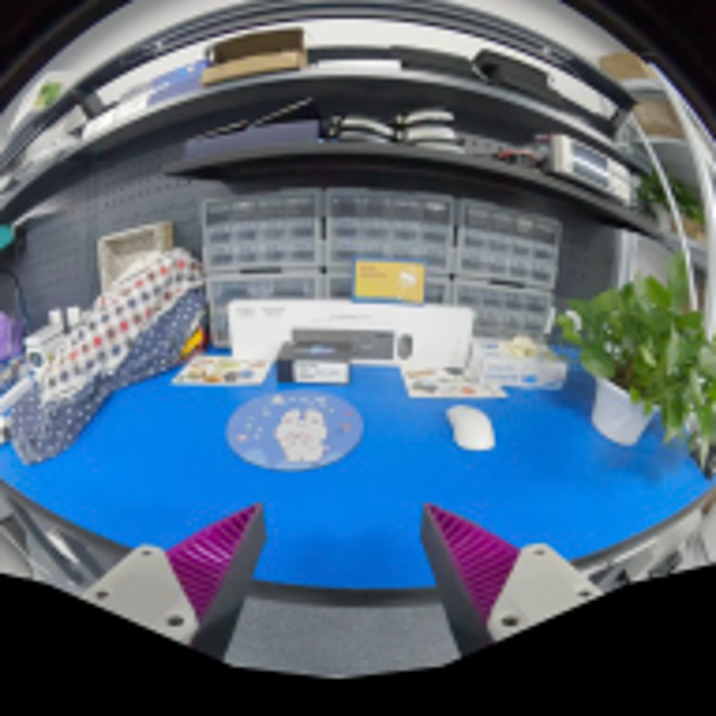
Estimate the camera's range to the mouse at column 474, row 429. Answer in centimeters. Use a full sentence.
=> In this image, the depth of the mouse at column 474, row 429 is roughly 46.2 cm.
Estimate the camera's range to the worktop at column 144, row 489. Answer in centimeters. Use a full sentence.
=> In this image, the depth of the worktop at column 144, row 489 is roughly 34.2 cm.
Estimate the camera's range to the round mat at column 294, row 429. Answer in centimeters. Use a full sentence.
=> In this image, the depth of the round mat at column 294, row 429 is roughly 49.1 cm.
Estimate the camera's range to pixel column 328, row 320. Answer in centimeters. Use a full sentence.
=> In this image, the depth of pixel column 328, row 320 is roughly 68.2 cm.
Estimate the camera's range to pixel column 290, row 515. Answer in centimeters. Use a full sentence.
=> In this image, the depth of pixel column 290, row 515 is roughly 33.8 cm.
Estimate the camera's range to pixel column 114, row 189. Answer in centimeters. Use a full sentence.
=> In this image, the depth of pixel column 114, row 189 is roughly 73.6 cm.
